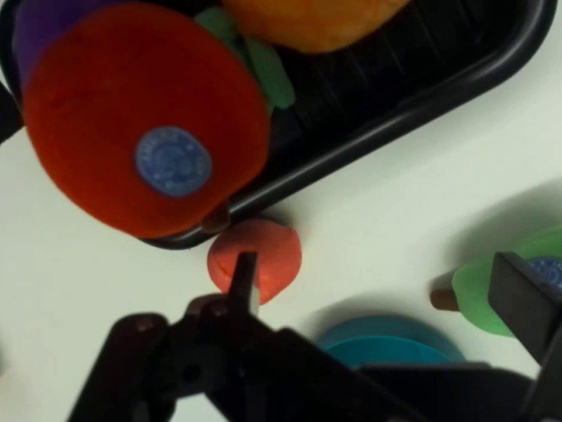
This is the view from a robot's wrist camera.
- Point to a pink-red toy, then give the depth in m.
- (269, 252), 0.23 m
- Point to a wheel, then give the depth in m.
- Not in this picture.
- Could you estimate how far the spot at (55, 106) is from the camera?
- 0.13 m.
